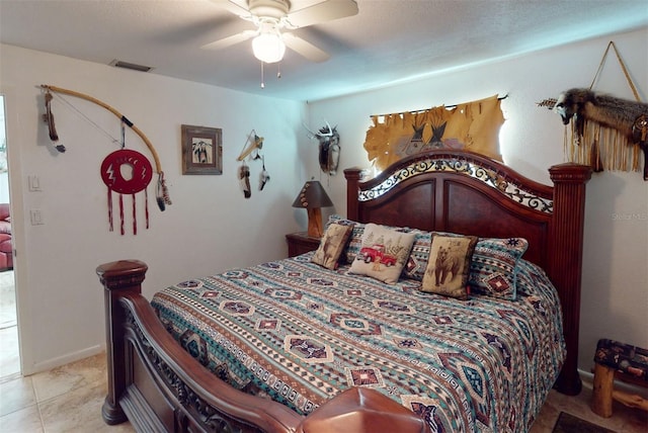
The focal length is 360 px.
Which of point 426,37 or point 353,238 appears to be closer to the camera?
point 426,37

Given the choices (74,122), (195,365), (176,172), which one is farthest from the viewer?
(176,172)

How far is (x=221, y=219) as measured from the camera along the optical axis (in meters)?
3.63

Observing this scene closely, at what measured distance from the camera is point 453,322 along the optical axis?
1.73m

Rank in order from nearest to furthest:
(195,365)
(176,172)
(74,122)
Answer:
(195,365)
(74,122)
(176,172)

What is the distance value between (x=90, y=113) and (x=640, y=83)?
371 centimetres

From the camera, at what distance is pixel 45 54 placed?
2564 millimetres

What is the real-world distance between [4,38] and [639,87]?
3919mm

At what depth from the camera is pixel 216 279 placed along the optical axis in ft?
7.72

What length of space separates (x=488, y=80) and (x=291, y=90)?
1806 millimetres

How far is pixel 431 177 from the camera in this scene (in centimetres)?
292

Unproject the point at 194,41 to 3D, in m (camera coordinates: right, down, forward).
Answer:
(-0.83, -1.12, 2.33)

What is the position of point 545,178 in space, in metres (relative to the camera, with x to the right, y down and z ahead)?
(1.54, -0.27, 2.54)

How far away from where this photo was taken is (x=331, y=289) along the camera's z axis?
7.28 ft

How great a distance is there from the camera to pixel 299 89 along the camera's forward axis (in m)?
3.57

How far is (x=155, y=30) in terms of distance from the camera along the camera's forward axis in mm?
2143

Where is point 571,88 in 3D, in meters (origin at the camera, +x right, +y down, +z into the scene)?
(1.61, -0.83, 2.37)

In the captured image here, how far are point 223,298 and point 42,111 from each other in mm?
1963

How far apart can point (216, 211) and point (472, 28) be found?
2647 mm

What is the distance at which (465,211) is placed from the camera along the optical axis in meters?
2.76

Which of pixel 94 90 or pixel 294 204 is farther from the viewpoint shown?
pixel 294 204

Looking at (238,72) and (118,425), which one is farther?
(238,72)

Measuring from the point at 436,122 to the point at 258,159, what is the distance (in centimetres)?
186
